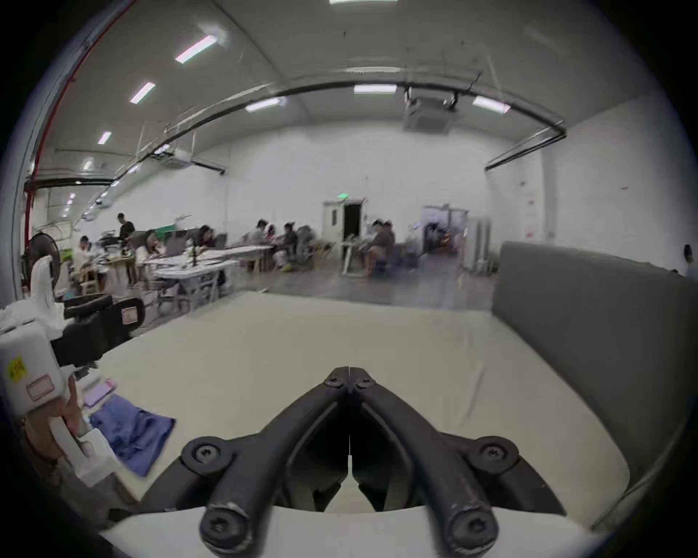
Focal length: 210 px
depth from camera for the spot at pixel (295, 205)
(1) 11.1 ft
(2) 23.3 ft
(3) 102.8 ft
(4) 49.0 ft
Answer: 2
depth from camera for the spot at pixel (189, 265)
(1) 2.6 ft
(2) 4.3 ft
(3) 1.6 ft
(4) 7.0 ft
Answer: 2
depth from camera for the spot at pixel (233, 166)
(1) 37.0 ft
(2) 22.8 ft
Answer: 2
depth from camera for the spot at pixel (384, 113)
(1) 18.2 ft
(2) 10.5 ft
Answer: 1
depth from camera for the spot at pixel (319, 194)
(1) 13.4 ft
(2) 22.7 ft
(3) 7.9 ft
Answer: 2
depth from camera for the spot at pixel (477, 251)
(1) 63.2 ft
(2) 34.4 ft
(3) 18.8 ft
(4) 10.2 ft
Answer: 3
